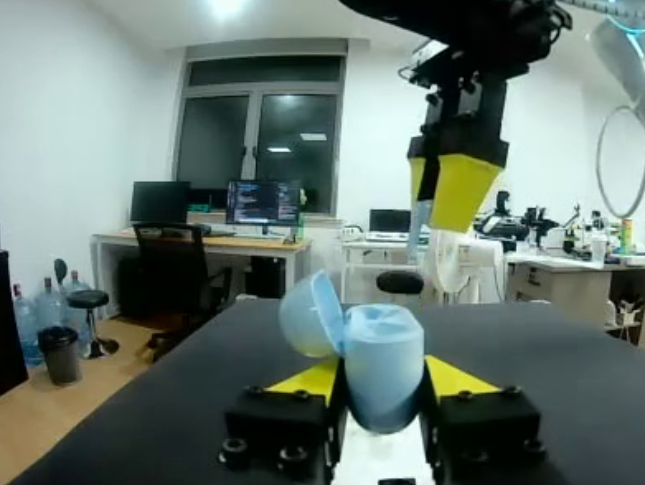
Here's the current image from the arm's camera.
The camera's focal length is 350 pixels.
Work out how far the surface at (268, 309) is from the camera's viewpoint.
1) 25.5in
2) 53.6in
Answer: 1
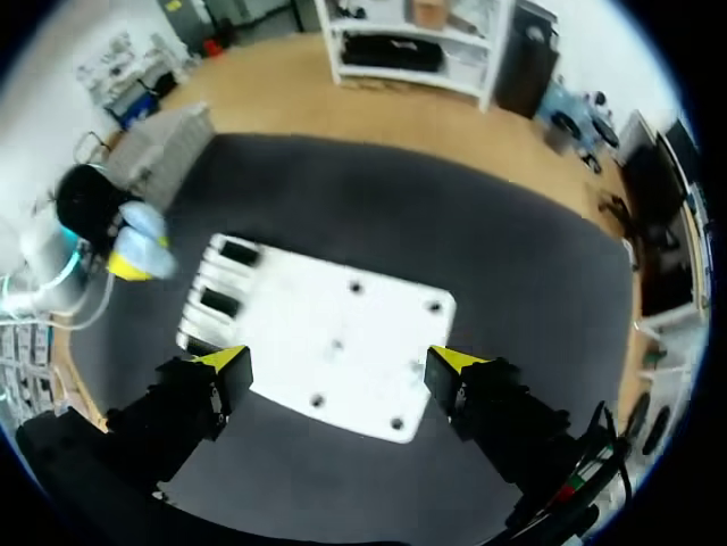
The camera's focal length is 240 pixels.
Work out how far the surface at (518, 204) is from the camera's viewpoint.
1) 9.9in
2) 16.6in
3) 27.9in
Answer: 1
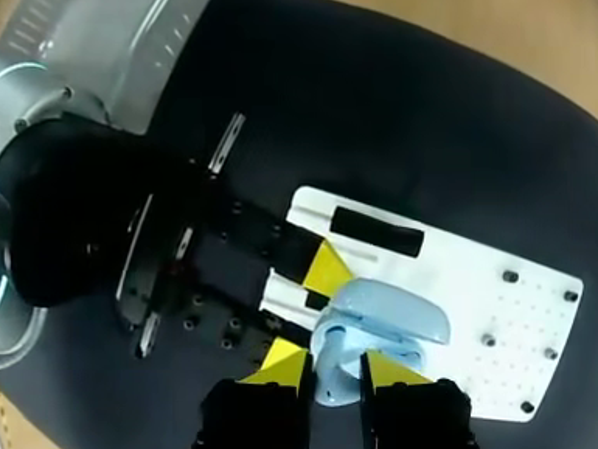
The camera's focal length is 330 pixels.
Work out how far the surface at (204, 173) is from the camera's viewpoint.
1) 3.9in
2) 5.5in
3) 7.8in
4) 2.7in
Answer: 2
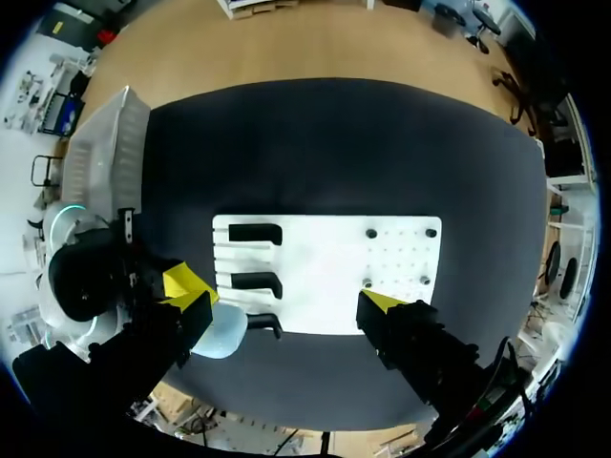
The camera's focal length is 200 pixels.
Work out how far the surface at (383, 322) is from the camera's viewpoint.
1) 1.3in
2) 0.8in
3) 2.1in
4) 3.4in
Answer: 4
